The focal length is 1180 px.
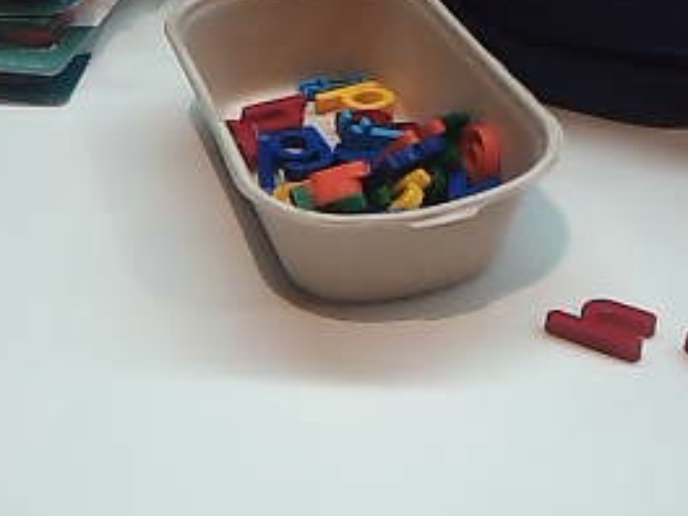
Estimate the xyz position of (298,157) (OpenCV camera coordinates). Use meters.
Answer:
(-0.018, -0.040, 0.474)

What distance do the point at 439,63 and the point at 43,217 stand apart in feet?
0.566

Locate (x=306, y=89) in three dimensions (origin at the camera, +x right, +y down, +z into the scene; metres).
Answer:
(-0.017, -0.075, 0.522)

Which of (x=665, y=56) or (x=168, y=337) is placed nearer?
(x=168, y=337)

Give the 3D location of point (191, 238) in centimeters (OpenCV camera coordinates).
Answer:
(-5.8, -0.7, 44.8)

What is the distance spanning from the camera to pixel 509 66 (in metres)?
0.521

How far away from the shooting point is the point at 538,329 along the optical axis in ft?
1.331

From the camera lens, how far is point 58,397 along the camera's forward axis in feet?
1.245

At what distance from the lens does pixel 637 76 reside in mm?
497

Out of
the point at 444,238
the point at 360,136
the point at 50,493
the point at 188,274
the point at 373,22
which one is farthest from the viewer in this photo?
the point at 373,22

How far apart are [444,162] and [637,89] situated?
109 mm

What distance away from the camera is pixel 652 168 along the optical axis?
19.00 inches

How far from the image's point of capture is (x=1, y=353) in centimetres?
39.7

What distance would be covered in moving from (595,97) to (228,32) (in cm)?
16.0

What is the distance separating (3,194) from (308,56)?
0.151 meters

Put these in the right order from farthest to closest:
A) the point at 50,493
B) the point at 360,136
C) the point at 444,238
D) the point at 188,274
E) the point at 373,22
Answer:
the point at 373,22 > the point at 360,136 > the point at 188,274 > the point at 444,238 > the point at 50,493

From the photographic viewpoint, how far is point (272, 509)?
1.126ft

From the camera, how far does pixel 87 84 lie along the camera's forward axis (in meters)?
0.544

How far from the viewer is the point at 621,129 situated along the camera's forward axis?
1.663 ft

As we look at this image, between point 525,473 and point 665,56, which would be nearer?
point 525,473

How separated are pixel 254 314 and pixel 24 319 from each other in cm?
8.0

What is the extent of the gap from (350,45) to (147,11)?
133 millimetres
